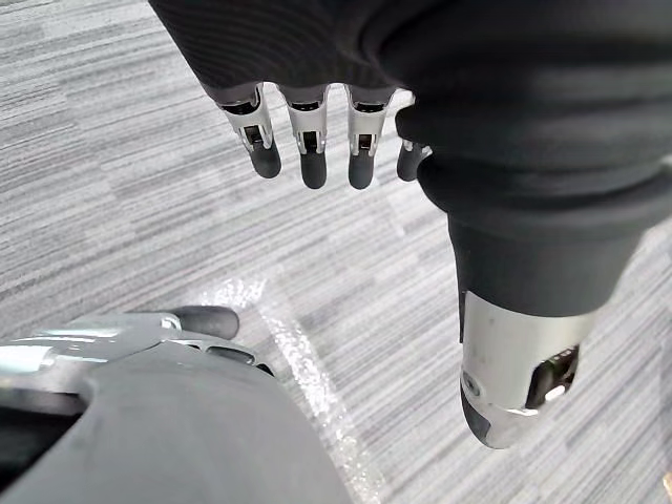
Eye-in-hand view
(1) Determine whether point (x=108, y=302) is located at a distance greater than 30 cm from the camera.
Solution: yes
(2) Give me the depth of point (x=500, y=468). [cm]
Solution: 64.0 cm
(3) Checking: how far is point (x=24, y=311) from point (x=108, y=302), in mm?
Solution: 106 mm
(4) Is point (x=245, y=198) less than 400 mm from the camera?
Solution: no
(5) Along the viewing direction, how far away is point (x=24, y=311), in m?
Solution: 0.449 m
